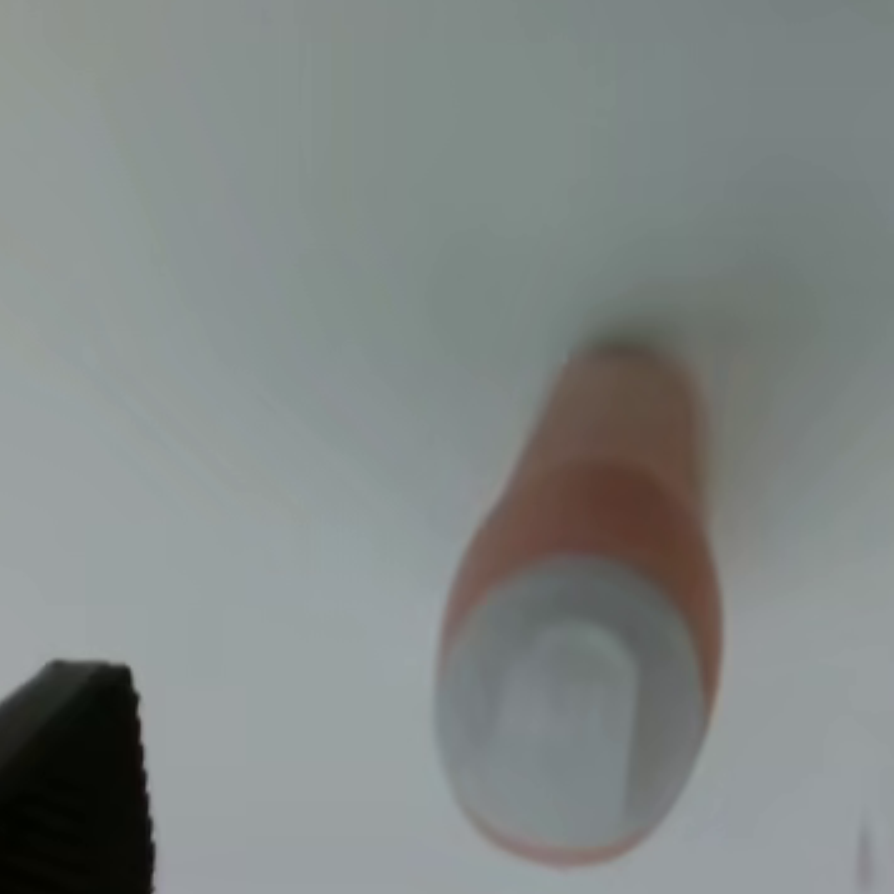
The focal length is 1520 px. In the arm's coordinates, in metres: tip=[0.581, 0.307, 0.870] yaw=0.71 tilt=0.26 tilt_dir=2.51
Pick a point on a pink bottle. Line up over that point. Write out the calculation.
Pink bottle: at (581, 629)
Going straight down, the gripper lands at: (636, 484)
Error right in the image ≈ -0.005 m
Error up in the image ≈ -0.007 m
Image right, in the arm's axes = (cos(yaw), sin(yaw)) = (cos(0.71), sin(0.71)) = (0.758, 0.652)
Image up, in the arm's axes = (-sin(yaw), cos(yaw)) = (-0.652, 0.758)
Move = error right · image right + error up · image up = -0.005 · (0.758, 0.652) + (-0.007) · (-0.652, 0.758) = (0.001, -0.009) m
Target = tip + move = (0.581, 0.307) + (0.001, -0.009) = (0.582, 0.298) m
Length of the move = √(0.001² + (-0.009)²) = 0.009 m
Lined up already (within 0.02 m)? 0.009 < 0.02, so yes
